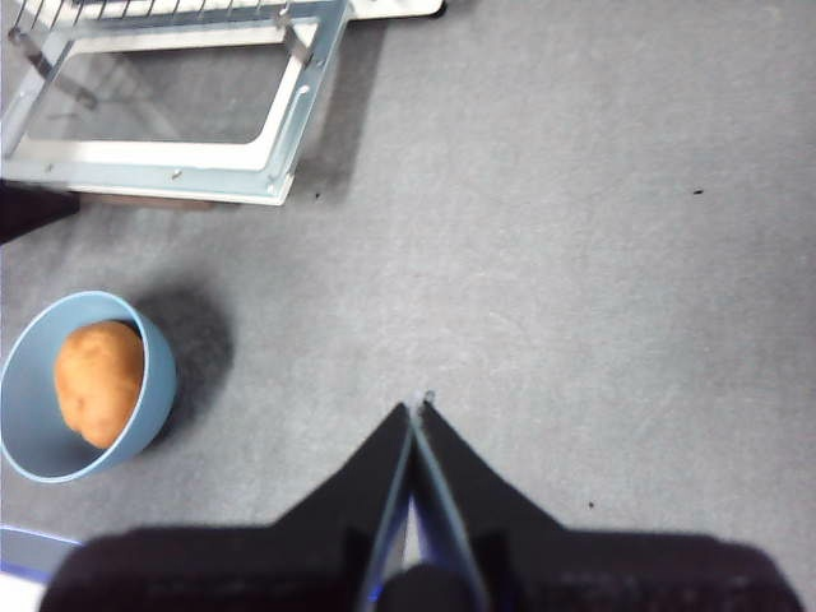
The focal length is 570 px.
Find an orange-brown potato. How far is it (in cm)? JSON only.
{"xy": [100, 360], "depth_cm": 35.9}
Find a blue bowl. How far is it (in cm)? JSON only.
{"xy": [49, 453], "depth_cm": 37.5}
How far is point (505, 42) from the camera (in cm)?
40.1
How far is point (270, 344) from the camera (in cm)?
38.9
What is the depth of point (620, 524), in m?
0.296
